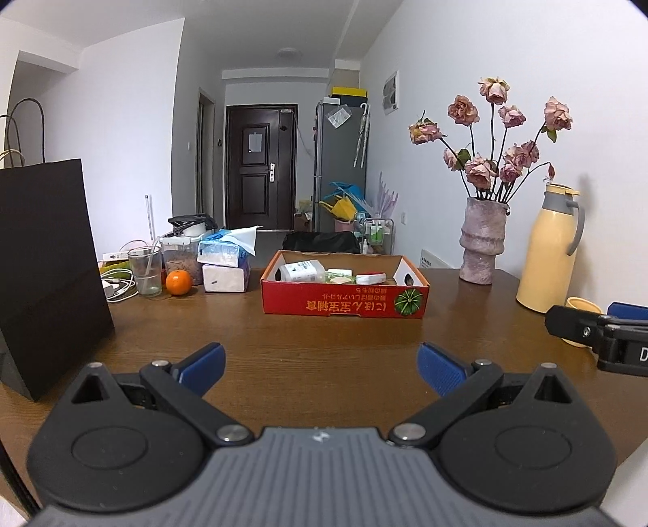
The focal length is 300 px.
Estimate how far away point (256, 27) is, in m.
2.512
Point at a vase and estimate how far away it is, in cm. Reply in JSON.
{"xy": [482, 231], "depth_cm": 74.0}
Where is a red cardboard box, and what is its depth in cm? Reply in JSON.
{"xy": [401, 297], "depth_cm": 57.7}
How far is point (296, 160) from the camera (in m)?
4.732
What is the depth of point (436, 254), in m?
1.631
